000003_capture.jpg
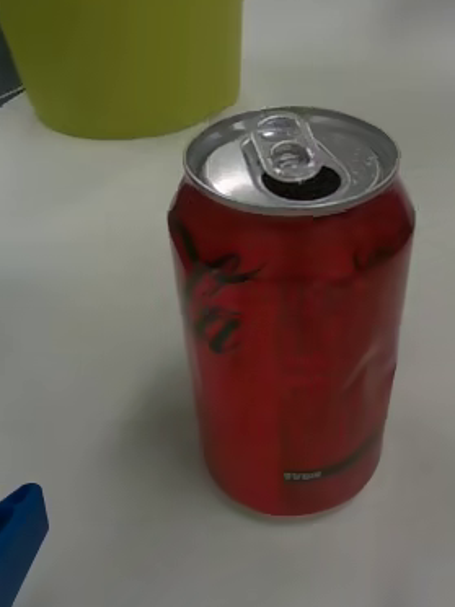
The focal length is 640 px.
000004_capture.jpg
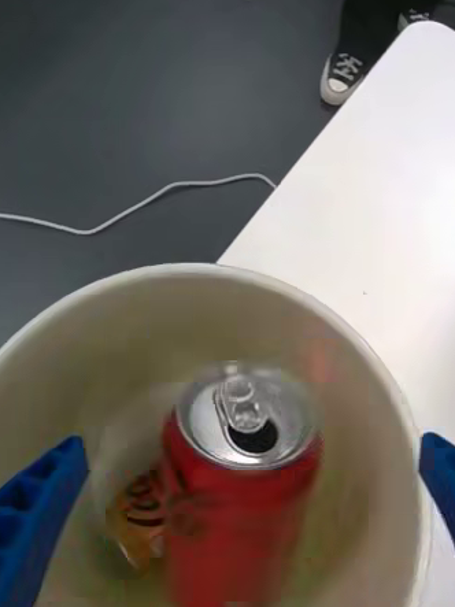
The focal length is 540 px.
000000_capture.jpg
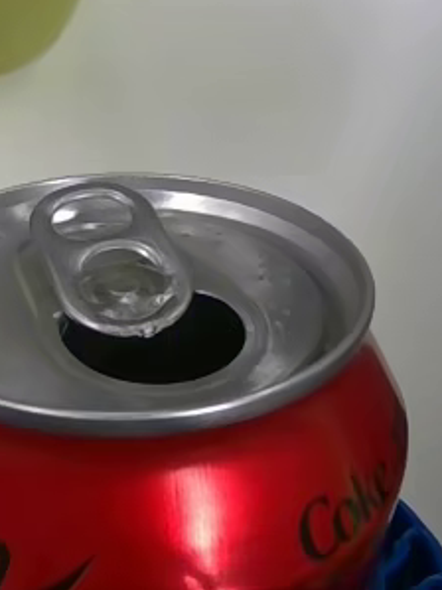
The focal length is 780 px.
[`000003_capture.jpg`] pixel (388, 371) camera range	7.7 inches
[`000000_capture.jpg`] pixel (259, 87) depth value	20.0 inches
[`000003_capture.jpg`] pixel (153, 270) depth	13.4 inches
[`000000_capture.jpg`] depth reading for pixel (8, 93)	18.3 inches
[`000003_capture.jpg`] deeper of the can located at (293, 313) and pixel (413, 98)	Pixel (413, 98)
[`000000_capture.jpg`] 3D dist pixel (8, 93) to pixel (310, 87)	7.8 inches
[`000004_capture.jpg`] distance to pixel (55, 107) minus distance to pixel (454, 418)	37.8 inches
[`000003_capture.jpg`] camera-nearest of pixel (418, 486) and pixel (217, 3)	Pixel (418, 486)
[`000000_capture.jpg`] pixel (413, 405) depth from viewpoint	20.6 inches
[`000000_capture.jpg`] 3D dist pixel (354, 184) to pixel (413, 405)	5.8 inches
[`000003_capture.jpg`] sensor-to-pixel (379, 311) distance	6.6 inches
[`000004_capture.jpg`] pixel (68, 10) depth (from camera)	60.7 inches
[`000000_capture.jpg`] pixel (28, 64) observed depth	18.3 inches
